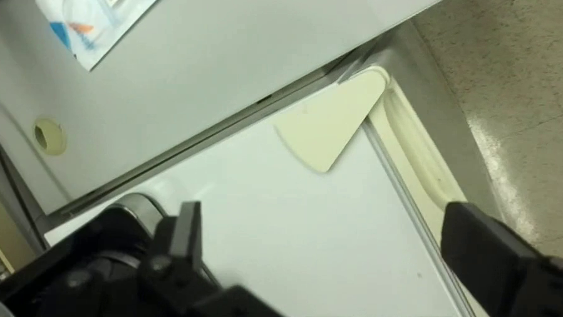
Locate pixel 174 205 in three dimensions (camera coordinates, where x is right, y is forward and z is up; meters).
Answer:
(-0.129, 0.541, -0.057)

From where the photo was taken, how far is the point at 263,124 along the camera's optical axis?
48.5cm

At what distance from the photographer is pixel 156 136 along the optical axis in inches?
28.25

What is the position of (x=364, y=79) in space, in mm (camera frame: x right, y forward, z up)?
(78, 449, 75)

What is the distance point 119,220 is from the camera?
0.521 m

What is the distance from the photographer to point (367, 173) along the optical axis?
0.469 metres

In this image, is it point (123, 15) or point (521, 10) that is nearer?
point (123, 15)

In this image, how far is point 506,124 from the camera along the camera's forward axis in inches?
50.83

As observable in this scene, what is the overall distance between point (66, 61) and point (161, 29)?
193mm

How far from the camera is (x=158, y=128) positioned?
0.714 metres

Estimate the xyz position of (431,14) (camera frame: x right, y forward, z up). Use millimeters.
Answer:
(392, 1271, 380)

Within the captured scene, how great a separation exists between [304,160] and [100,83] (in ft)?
1.379

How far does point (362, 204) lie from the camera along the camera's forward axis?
0.479m

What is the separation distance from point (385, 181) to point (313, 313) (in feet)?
0.581

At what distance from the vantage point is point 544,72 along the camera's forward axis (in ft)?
4.042

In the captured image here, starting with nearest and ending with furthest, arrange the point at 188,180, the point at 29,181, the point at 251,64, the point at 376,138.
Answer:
the point at 376,138 → the point at 188,180 → the point at 251,64 → the point at 29,181

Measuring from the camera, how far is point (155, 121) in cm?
71.2

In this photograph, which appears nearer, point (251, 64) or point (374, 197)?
point (374, 197)

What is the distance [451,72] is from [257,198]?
3.161ft

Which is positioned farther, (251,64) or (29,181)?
(29,181)

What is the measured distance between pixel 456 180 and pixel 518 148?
0.926 meters

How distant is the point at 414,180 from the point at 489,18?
93.6 centimetres

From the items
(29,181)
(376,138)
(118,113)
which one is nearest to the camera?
(376,138)
